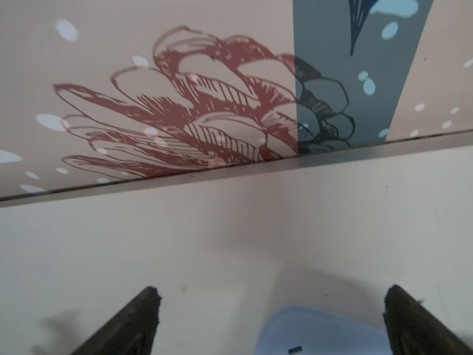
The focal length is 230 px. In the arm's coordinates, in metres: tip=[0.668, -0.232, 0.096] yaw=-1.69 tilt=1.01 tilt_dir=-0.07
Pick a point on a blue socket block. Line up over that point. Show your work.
Blue socket block: at (336, 330)
Spot straight below the gripper: (277, 304)
Offset right in the image ≈ 0.034 m
Offset up in the image ≈ -0.013 m
Image right, in the arm's axes = (cos(yaw), sin(yaw)) = (cos(-1.69), sin(-1.69)) = (-0.119, -0.993)
Image up, in the arm's axes = (-sin(yaw), cos(yaw)) = (0.993, -0.119)
Move = offset right × image right + offset up × image up = 0.034 × (-0.119, -0.993) + (-0.013) × (0.993, -0.119) = (-0.017, -0.032) m
Target = tip + move = (0.668, -0.232) + (-0.017, -0.032) = (0.651, -0.264) m
Length of the move = √((-0.017)² + (-0.032)²) = 0.036 m
Already lined up (within 0.02 m)? 0.036 ≥ 0.02, so no
